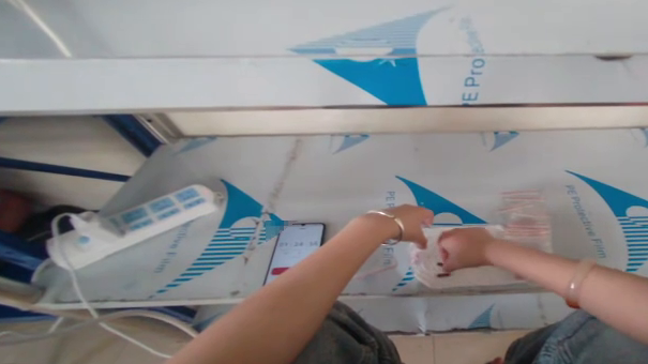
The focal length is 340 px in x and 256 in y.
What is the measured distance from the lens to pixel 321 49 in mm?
165

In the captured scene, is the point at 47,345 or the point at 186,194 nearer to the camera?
the point at 186,194

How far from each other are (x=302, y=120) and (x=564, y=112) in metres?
0.603

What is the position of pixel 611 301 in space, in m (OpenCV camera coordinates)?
(0.227, 0.130, 0.220)

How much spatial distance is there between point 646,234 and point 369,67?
612 millimetres

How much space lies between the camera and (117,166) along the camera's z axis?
1213 millimetres

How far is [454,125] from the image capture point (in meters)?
0.731

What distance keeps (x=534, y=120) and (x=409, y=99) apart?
697 millimetres

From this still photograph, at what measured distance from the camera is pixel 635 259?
418 mm

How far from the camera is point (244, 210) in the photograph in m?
0.695

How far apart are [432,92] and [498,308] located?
89.9 cm

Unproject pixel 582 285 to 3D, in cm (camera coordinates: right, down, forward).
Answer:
(22.2, 12.3, 24.8)

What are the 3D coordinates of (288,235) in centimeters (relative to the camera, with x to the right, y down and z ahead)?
(-5.4, 12.2, 62.3)

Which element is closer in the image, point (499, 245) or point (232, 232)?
point (499, 245)

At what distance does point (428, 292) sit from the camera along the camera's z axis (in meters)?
0.489

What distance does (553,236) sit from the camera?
48.3 cm

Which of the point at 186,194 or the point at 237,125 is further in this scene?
the point at 237,125

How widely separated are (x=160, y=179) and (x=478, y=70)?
31.18 inches

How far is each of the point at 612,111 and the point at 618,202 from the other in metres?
0.342

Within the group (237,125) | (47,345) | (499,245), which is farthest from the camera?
(47,345)

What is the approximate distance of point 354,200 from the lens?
2.173ft

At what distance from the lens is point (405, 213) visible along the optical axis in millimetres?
419

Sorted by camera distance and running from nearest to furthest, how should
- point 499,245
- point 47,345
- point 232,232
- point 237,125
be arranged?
point 499,245 → point 232,232 → point 237,125 → point 47,345
